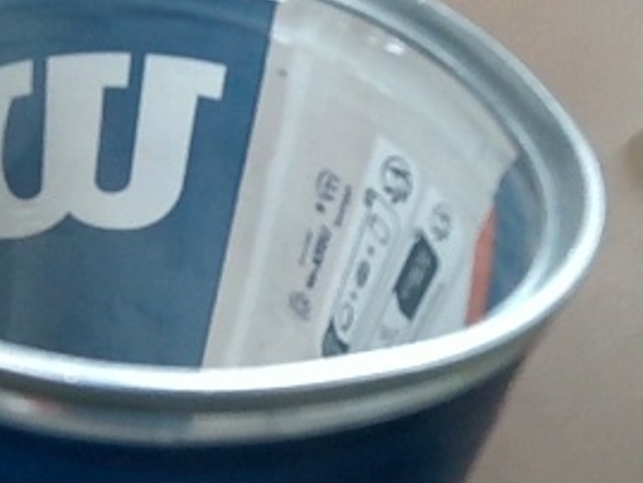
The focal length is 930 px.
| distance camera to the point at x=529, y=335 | 7.3 centimeters |
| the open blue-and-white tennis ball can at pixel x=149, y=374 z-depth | 6.0 centimeters |
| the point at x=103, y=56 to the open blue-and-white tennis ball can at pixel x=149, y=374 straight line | 6.9 centimeters |
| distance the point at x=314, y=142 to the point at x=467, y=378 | 5.7 centimeters |
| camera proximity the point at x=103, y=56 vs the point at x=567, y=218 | the point at x=567, y=218 |
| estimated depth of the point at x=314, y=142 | 12.1 centimeters |
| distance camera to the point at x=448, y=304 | 10.6 centimeters |
